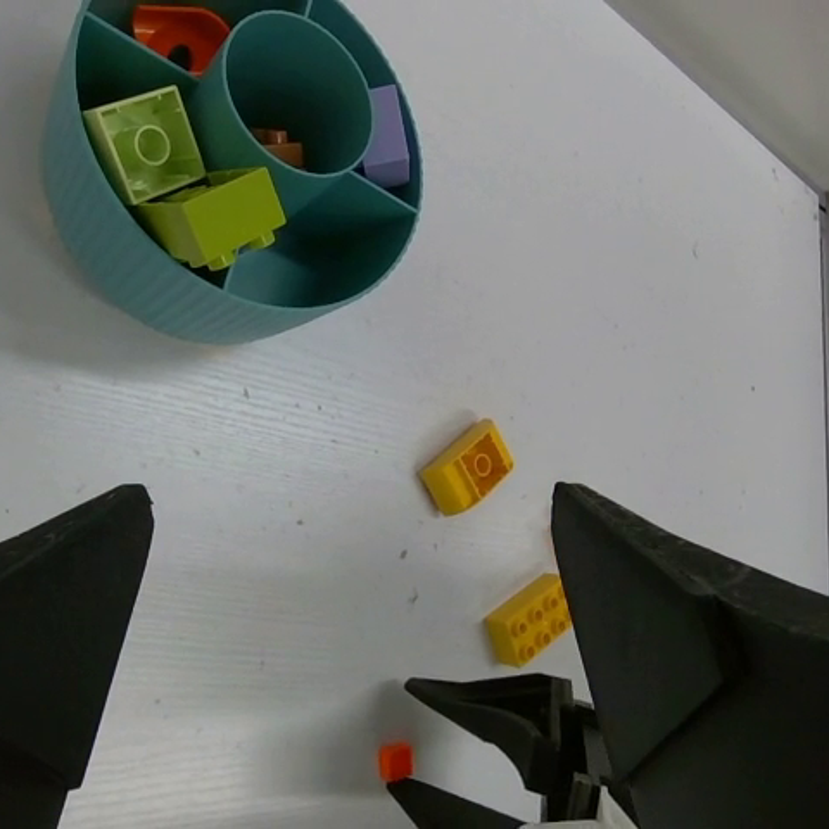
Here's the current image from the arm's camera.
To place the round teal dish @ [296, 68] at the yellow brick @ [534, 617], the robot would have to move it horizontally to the right in the image.
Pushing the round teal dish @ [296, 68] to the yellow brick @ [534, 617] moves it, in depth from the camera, farther
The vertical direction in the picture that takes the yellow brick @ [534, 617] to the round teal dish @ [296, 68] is up.
